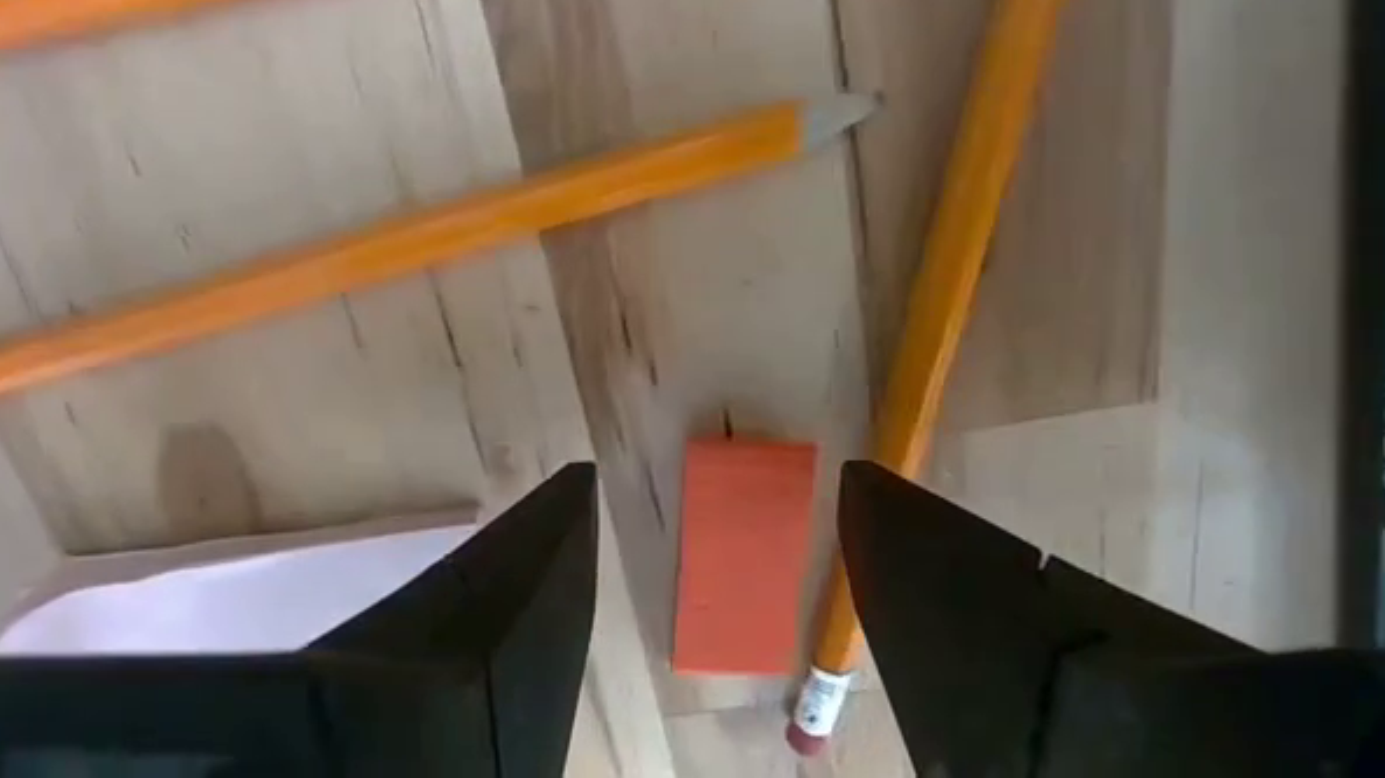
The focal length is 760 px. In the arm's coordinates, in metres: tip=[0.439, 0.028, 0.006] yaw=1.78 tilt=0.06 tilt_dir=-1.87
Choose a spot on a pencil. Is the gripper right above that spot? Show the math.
Pencil: at (678, 162)
Spot straight below the gripper: (729, 457)
Offset right in the picture ≈ -0.008 m
Offset up in the picture ≈ 0.046 m
Picture right, in the arm's axes = (cos(yaw), sin(yaw)) = (cos(1.78), sin(1.78)) = (-0.208, 0.978)
Picture up, in the arm's axes = (-sin(yaw), cos(yaw)) = (-0.978, -0.208)
Move = offset right · picture right + offset up · picture up = -0.008 · (-0.208, 0.978) + 0.046 · (-0.978, -0.208) = (-0.043, -0.017) m
New position = tip + move = (0.439, 0.028) + (-0.043, -0.017) = (0.396, 0.011) m
Length of the move = √((-0.043)² + (-0.017)²) = 0.046 m
Lined up (within 0.02 m)? 0.046 ≥ 0.02, so no
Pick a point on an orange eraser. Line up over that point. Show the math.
Orange eraser: at (750, 477)
Spot straight below the gripper: (729, 457)
Offset right in the picture ≈ 0.003 m
Offset up in the picture ≈ -0.003 m
Picture right, in the arm's axes = (cos(yaw), sin(yaw)) = (cos(1.78), sin(1.78)) = (-0.208, 0.978)
Picture up, in the arm's axes = (-sin(yaw), cos(yaw)) = (-0.978, -0.208)
Move = offset right · picture right + offset up · picture up = 0.003 · (-0.208, 0.978) + (-0.003) · (-0.978, -0.208) = (0.002, 0.004) m
New position = tip + move = (0.439, 0.028) + (0.002, 0.004) = (0.441, 0.032) m
Length of the move = √(0.002² + 0.004²) = 0.004 m
Lined up before moving (within 0.02 m)? 0.004 < 0.02, so yes
